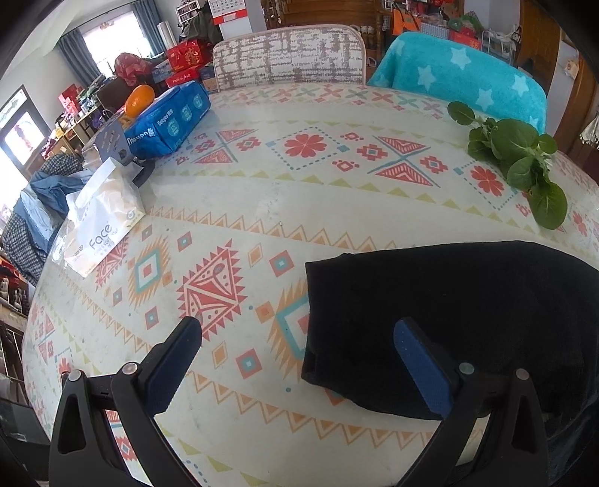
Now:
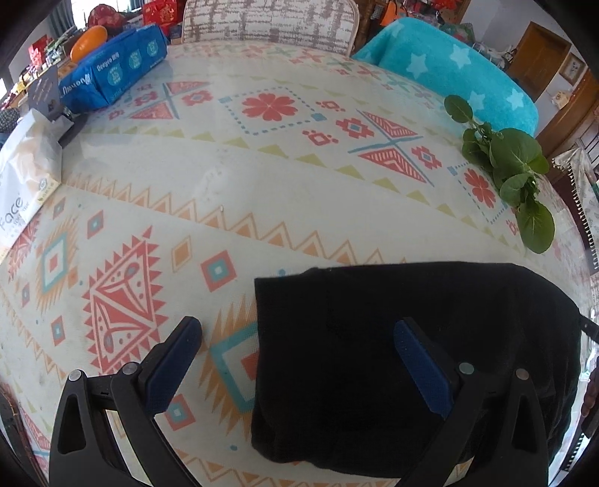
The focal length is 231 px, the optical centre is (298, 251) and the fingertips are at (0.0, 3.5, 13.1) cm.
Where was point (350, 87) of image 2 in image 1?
[366, 116]
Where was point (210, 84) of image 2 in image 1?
[256, 131]
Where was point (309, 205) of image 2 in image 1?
[340, 215]
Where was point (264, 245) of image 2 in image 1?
[311, 245]
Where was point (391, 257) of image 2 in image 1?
[403, 244]
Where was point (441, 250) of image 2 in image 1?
[446, 236]
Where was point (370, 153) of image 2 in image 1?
[385, 170]
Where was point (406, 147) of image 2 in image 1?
[415, 159]
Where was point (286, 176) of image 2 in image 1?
[323, 197]
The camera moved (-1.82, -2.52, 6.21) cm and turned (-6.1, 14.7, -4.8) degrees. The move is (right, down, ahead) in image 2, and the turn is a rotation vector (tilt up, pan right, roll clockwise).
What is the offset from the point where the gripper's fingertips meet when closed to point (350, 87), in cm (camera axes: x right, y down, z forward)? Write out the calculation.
In image 1: (366, 116)
Lens distortion: too large to triangulate
Estimated depth ≈ 22.9 cm
Right of the camera ≈ 6.5 cm
Down from the camera ≈ -20.5 cm
From the fingertips = (right, down, depth) − fingertips = (6.5, -20.5, 22.9) − (0.0, 3.5, 13.1) = (6.5, -24.0, 9.8) cm
Would the fingertips close on that exact spot? no
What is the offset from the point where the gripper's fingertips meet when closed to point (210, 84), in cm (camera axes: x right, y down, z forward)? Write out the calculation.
In image 1: (256, 131)
Lens distortion: too large to triangulate
Estimated depth ≈ 20.3 cm
Right of the camera ≈ -10.2 cm
Down from the camera ≈ -19.6 cm
From the fingertips = (right, down, depth) − fingertips = (-10.2, -19.6, 20.3) − (0.0, 3.5, 13.1) = (-10.2, -23.1, 7.2) cm
Would the fingertips close on that exact spot? no
